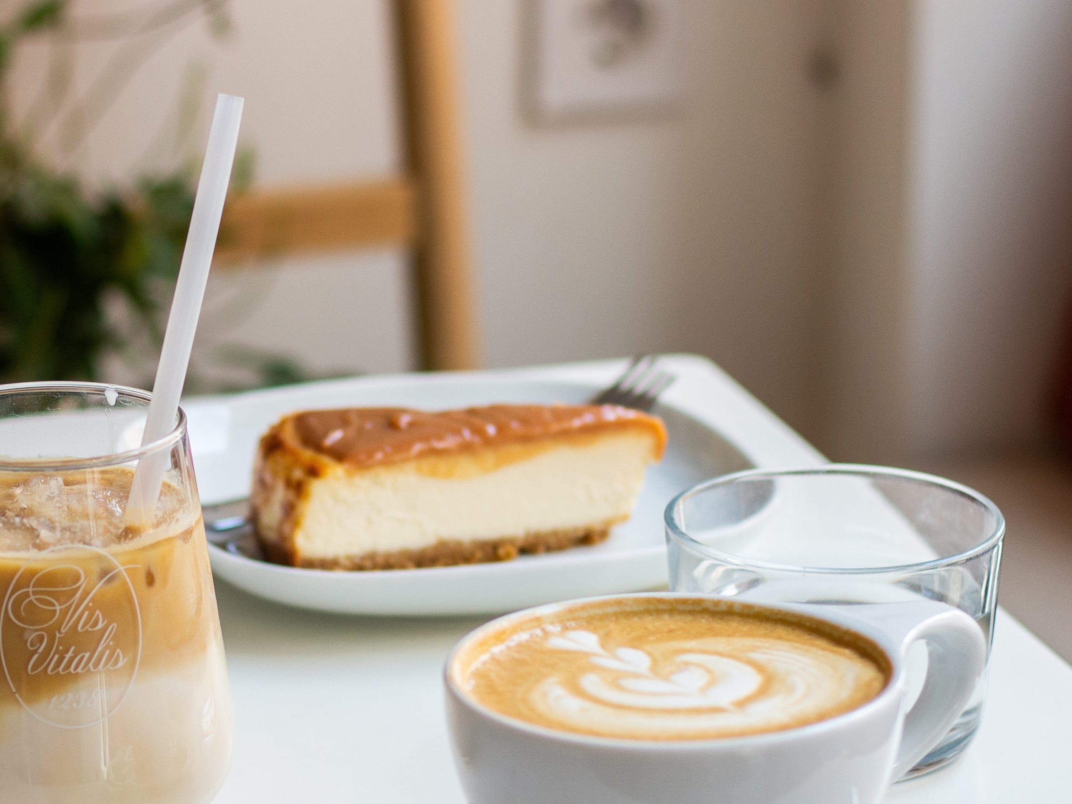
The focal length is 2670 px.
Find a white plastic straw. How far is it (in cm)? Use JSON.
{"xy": [186, 300], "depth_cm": 61.6}
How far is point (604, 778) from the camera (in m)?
0.54
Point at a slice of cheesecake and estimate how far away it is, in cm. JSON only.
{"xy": [446, 481], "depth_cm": 82.4}
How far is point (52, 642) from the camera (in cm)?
59.9
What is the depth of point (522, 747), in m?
0.54
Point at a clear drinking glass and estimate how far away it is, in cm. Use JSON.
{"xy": [47, 638], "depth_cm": 59.9}
